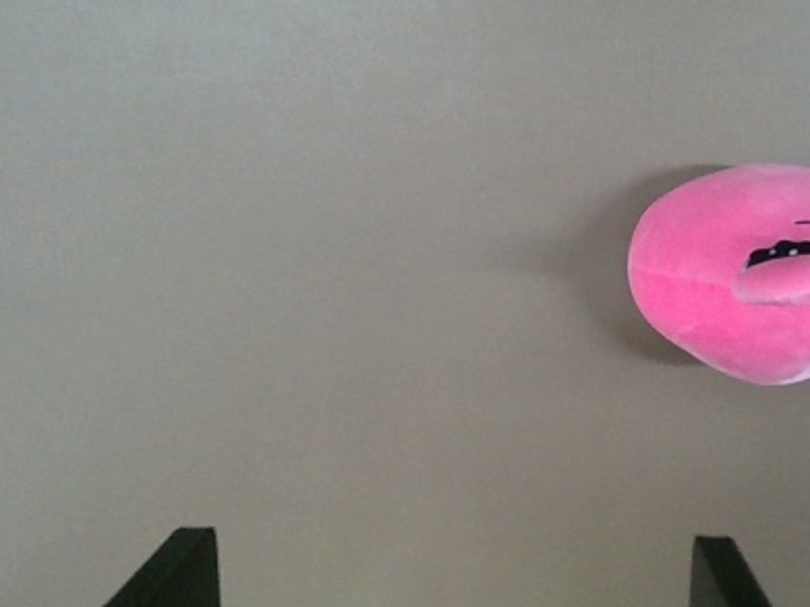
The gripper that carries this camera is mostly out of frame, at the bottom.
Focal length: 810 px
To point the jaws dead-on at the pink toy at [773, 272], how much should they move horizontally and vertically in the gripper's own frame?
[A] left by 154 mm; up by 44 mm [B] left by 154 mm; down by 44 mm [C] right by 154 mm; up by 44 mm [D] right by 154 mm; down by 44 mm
[C]
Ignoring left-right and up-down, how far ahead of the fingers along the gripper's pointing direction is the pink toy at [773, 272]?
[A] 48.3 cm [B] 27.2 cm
[B]
